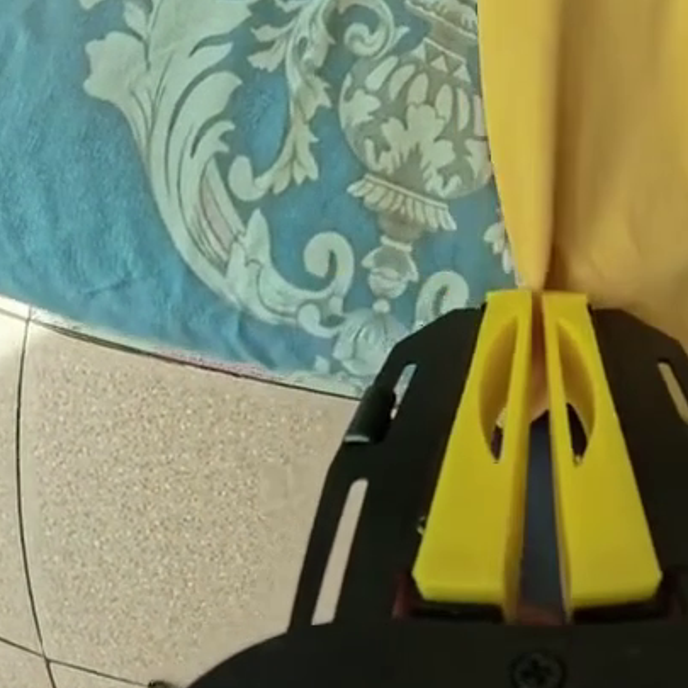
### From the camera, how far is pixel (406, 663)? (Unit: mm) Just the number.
53

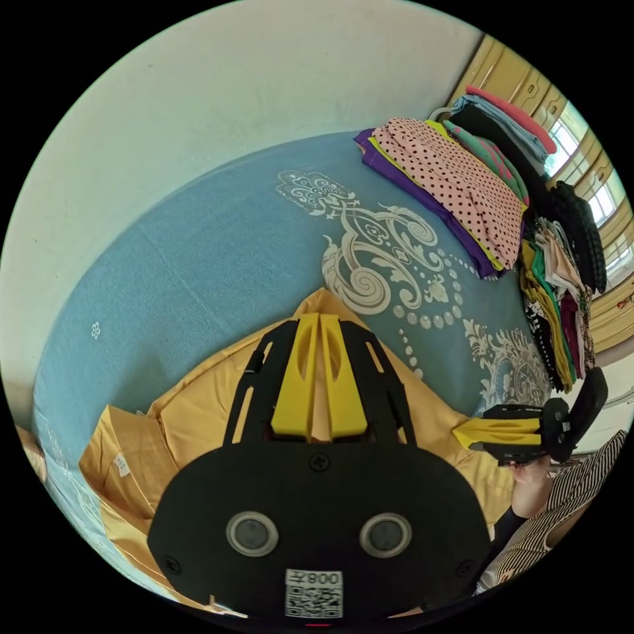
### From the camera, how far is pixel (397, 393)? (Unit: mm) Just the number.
74

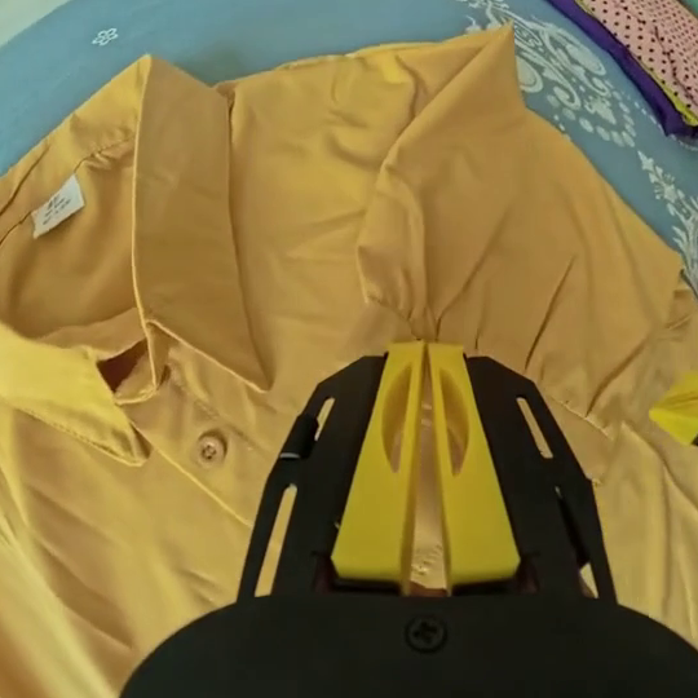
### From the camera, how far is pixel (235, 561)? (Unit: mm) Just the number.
165

